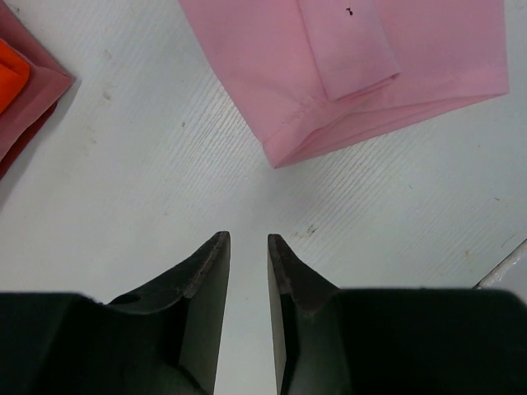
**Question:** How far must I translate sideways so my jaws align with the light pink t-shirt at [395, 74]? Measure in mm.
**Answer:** right 99

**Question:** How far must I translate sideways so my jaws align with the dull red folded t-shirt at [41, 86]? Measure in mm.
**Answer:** left 145

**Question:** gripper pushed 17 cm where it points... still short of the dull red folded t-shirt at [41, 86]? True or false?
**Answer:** false

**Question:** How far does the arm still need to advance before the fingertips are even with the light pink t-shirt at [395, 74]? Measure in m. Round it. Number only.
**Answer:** 0.13

